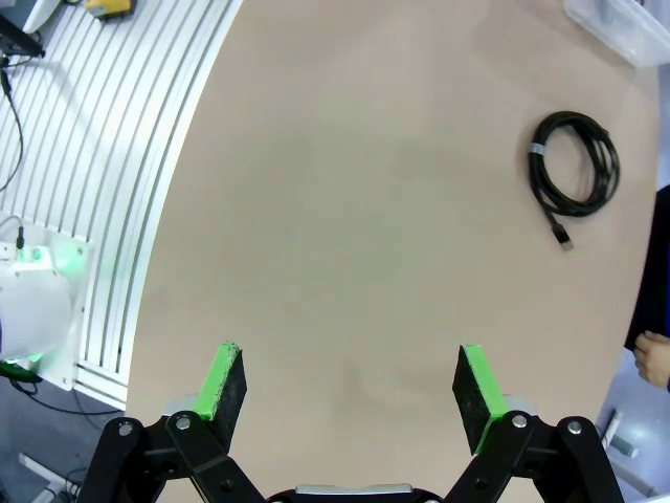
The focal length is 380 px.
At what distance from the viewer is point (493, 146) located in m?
0.373

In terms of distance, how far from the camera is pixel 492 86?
369 millimetres

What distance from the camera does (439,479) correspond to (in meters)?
0.392

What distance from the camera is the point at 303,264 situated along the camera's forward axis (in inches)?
14.30

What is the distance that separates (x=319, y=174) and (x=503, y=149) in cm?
20.2

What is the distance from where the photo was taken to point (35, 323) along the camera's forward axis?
0.388 meters

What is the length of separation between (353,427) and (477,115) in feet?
1.181

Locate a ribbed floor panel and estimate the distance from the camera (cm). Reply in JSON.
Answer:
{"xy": [104, 157], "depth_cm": 47.4}

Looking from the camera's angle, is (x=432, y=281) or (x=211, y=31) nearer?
(x=432, y=281)

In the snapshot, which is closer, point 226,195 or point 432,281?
point 226,195

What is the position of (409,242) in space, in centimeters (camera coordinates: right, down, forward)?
(7.2, -1.9, 37.1)

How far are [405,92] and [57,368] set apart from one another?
0.624 meters

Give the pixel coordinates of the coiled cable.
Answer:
(574, 173)

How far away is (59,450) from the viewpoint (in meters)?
1.204

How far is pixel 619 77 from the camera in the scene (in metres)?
0.386

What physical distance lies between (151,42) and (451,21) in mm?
439

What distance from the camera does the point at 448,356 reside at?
15.05 inches

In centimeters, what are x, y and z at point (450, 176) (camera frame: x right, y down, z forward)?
(11.7, -8.8, 37.1)

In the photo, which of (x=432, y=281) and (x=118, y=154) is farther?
(x=118, y=154)
